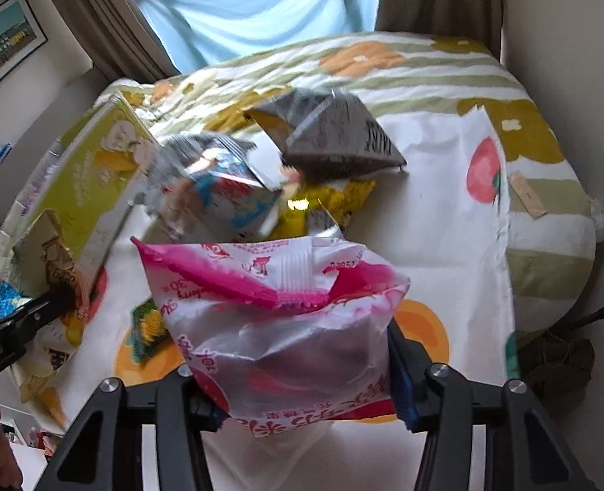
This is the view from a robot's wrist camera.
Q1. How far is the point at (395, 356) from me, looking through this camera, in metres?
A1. 0.083

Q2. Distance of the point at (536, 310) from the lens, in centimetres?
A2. 31.2

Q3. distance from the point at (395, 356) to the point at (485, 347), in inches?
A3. 2.6

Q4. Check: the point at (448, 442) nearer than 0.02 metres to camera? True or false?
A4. False.

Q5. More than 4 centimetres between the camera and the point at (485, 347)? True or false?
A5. True.

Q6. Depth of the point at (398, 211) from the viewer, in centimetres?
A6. 20.0

